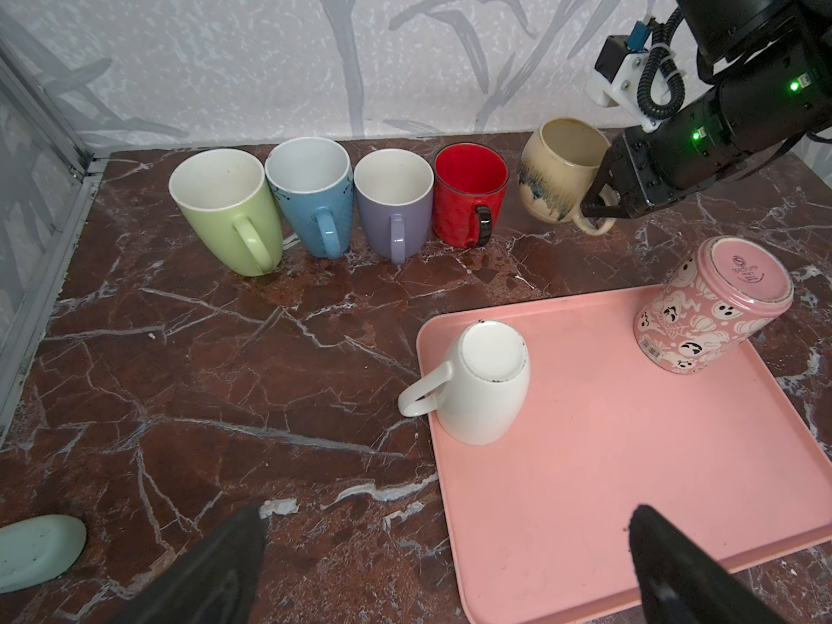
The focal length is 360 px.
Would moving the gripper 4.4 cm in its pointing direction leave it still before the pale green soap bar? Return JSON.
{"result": true}
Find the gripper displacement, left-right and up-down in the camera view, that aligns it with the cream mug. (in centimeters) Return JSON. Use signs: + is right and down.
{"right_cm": 11, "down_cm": -5}
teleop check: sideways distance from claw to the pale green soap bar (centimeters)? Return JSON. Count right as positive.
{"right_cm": -29}
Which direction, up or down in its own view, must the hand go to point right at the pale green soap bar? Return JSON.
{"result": "down"}
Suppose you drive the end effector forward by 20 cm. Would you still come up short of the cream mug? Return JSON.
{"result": true}
